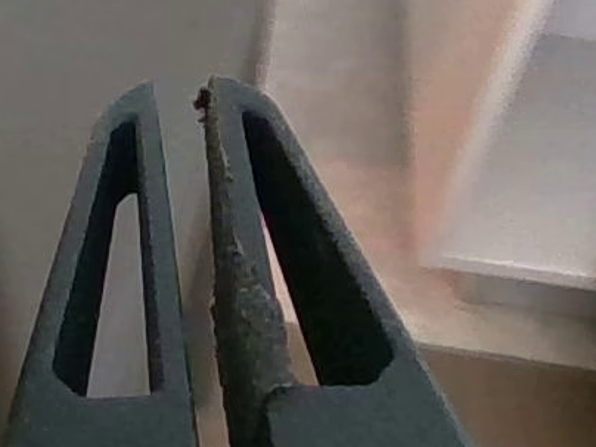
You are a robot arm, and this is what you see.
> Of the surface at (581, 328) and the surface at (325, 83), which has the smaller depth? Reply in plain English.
That would be the surface at (581, 328).
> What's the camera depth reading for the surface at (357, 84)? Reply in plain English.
Looks like 1168mm.
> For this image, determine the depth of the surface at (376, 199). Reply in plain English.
That's 1039mm.
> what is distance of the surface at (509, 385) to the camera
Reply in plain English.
About 931mm.
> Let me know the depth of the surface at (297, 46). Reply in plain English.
Depth: 1191mm.
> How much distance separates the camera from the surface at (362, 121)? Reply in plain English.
Around 1132mm.
